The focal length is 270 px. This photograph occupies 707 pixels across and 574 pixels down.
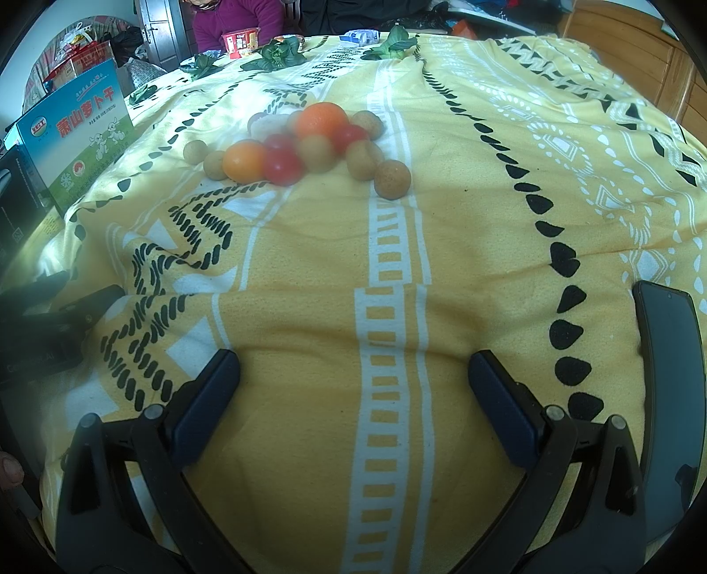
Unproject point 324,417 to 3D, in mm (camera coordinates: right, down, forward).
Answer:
(-8, 45, 82)

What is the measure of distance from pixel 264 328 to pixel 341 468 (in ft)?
0.19

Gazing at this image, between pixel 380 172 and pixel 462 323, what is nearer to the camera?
pixel 462 323

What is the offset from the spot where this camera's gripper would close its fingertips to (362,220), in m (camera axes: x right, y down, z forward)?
(0.006, -0.066, 0.001)

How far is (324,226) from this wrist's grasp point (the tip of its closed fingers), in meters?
0.07

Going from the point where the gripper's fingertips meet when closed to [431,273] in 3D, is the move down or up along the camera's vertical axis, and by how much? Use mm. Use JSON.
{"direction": "up", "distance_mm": 40}

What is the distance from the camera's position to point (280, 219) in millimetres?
141

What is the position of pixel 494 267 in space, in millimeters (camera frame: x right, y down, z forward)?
(63, -6, 105)

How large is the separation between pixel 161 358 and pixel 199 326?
2.8 cm

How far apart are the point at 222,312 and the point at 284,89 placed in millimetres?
295

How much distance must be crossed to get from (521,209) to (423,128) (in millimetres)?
104

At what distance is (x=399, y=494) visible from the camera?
64 mm

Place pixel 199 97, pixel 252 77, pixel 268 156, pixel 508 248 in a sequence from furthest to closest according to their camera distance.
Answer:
pixel 252 77, pixel 199 97, pixel 268 156, pixel 508 248

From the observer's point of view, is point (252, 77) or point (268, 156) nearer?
point (268, 156)

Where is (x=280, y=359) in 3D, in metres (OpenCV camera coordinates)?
(-0.025, 0.029, 0.096)

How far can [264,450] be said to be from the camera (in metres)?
0.07

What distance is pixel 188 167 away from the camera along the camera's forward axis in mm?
201

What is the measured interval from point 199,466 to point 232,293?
0.226ft

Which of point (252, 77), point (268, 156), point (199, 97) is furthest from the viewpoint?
point (252, 77)

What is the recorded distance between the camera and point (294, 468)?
7.0 cm

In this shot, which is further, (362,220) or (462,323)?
(362,220)

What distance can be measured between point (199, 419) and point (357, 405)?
5.2 centimetres

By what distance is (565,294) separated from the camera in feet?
0.30

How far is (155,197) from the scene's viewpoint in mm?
168

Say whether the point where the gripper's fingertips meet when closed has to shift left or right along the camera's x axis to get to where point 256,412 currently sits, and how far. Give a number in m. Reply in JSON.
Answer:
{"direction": "left", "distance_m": 0.033}

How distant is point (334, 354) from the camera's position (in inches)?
3.74

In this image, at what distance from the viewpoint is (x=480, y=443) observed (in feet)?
0.24
